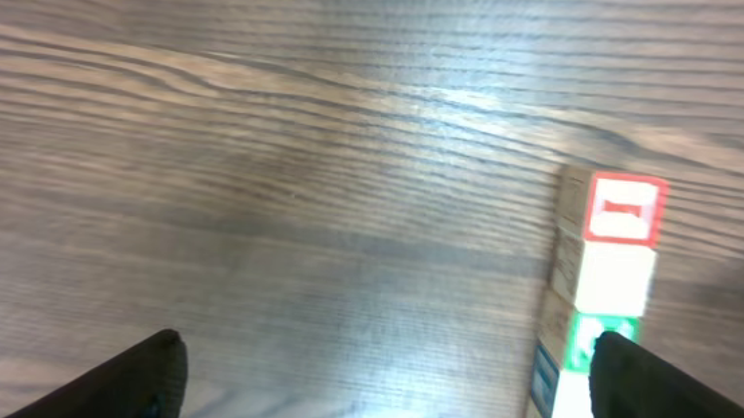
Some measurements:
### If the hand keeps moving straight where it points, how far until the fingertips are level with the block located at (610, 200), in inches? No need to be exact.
4

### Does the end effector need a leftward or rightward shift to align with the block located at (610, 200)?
right

